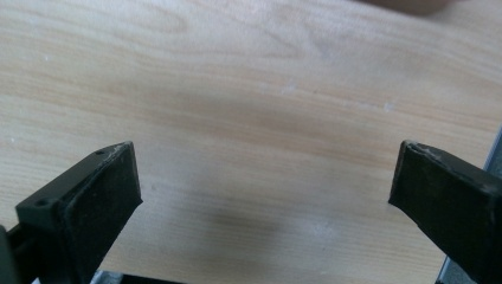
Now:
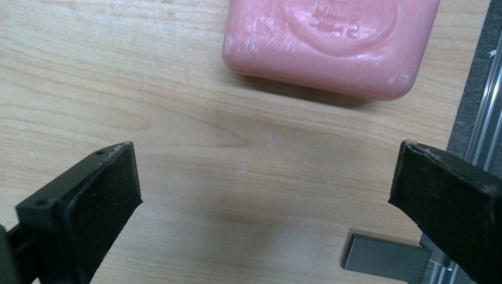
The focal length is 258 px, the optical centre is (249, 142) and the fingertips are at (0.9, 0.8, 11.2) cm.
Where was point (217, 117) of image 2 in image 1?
[265, 20]
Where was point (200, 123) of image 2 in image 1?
[245, 26]
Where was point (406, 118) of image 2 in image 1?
[483, 33]
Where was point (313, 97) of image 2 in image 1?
[377, 1]
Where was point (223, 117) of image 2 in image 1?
[272, 20]
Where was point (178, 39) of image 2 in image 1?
out of view
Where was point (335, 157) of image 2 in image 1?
[396, 76]
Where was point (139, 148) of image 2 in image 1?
[172, 56]
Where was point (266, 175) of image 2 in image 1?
[317, 94]
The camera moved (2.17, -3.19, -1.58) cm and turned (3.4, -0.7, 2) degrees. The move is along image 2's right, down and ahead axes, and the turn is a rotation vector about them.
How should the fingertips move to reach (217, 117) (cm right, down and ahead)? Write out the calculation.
In image 1: (265, 20)
Lens distortion: small
Corrected for the turn = (265, 20) rotated by (-3.4, 0.7, -2) degrees = (264, 38)
Disparity in y = 38 - 117 = -79 px
Pixels from centre = 38 - 142 = -104 px
Depth = (focal length * move down - pixels from centre * move ahead) / disparity = (258 * (-3.19) - (-104) * (-1.58)) / (-79) = (-823.02 - 164.32) / (-79) = -987.34 / (-79) = 12.5 cm
Right of the camera = (x - centre x) * depth / focal length = (217 - 249) * 12.5 / 258 = -1.6 cm
Down from the camera = (y - centre y) * depth / focal length = (117 - 142) * 12.5 / 258 = -1.2 cm
From the fingertips = (right, down, depth) - fingertips = (-1.6, -1.2, 12.5) - (0.9, 0.8, 11.2) = (-2.5, -2.0, 1.3) cm
If I closed now, would that point be between the fingertips? no
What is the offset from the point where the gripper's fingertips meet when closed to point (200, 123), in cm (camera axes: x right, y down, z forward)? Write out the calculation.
In image 1: (245, 26)
Lens distortion: small
Corrected for the turn = (245, 26) rotated by (-3.4, 0.7, -2) degrees = (245, 44)
Disparity in y = 44 - 123 = -79 px
Pixels from centre = 44 - 142 = -98 px
Depth = (focal length * move down - pixels from centre * move ahead) / disparity = (258 * (-3.19) - (-98) * (-1.58)) / (-79) = (-823.02 - 154.84) / (-79) = -977.86 / (-79) = 12.4 cm
Right of the camera = (x - centre x) * depth / focal length = (200 - 249) * 12.4 / 258 = -2.4 cm
Down from the camera = (y - centre y) * depth / focal length = (123 - 142) * 12.4 / 258 = -0.9 cm
From the fingertips = (right, down, depth) - fingertips = (-2.4, -0.9, 12.4) - (0.9, 0.8, 11.2) = (-3.3, -1.7, 1.2) cm
If I closed now, would that point be between the fingertips? no
